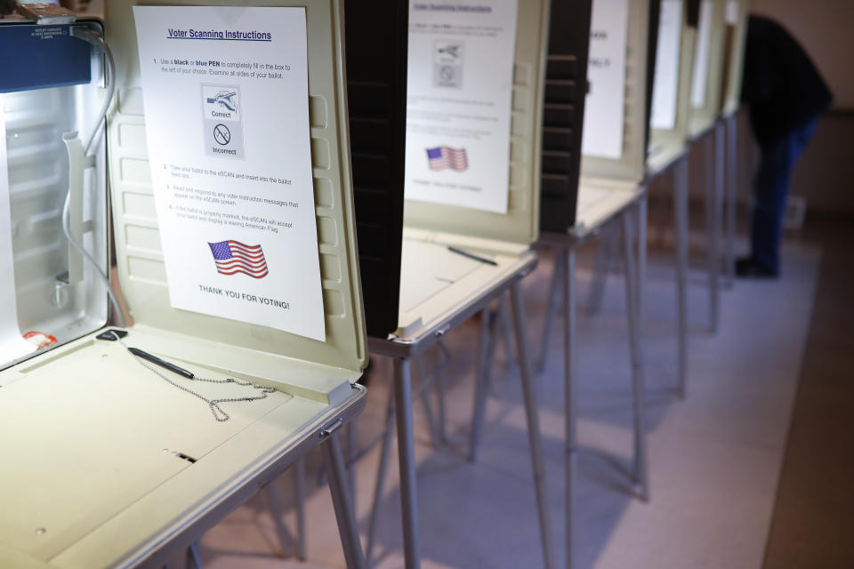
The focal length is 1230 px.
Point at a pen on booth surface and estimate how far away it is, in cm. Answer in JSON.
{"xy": [161, 363], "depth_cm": 203.7}
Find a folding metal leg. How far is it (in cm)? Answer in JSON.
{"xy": [636, 356], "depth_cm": 321.5}
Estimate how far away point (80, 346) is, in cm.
210.6
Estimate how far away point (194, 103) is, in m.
1.96
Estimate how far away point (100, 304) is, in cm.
216.4
